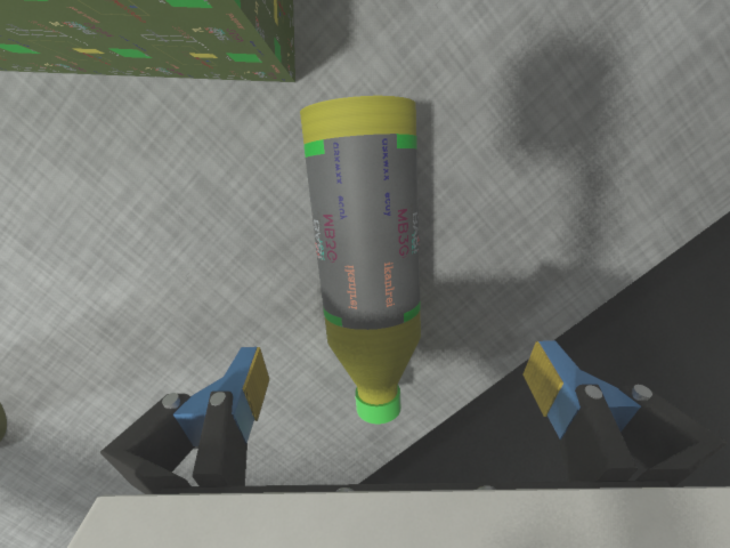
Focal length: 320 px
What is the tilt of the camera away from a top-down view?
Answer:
17°
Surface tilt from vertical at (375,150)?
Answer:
77°
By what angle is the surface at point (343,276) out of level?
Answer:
26°
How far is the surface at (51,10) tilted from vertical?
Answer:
0°
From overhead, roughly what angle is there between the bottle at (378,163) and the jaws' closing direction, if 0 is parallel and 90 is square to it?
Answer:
87°
